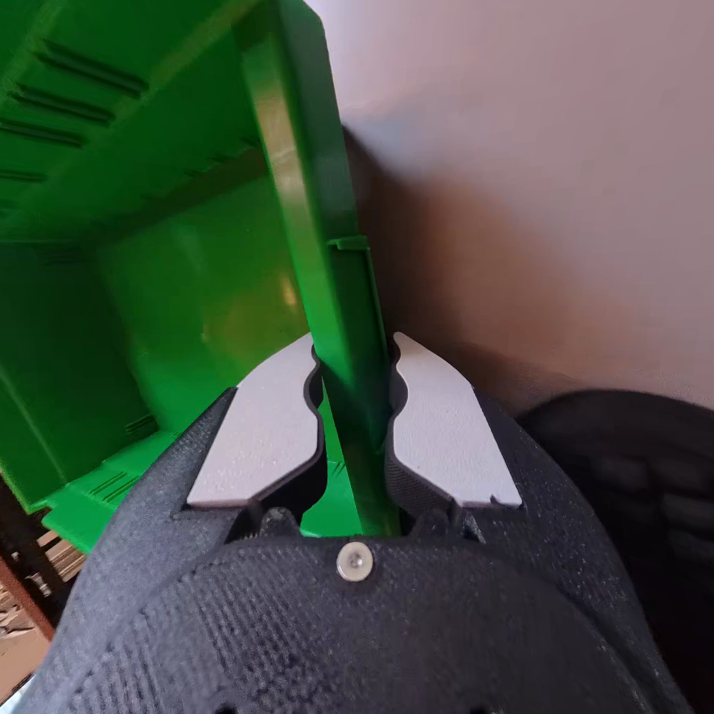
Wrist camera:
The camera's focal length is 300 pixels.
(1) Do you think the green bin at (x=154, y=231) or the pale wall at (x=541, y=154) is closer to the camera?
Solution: The pale wall
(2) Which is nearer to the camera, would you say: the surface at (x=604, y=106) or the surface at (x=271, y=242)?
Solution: The surface at (x=604, y=106)
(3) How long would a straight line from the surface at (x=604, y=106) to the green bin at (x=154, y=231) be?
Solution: Roughly 23.1 centimetres
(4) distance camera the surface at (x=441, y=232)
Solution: Roughly 12.3 centimetres
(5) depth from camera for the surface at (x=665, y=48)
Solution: Roughly 8.1 centimetres
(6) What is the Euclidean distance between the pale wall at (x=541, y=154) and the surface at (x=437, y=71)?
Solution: Roughly 4.7 centimetres
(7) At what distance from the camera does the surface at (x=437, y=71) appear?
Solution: Roughly 10.5 centimetres
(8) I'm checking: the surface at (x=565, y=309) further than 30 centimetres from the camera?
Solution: No
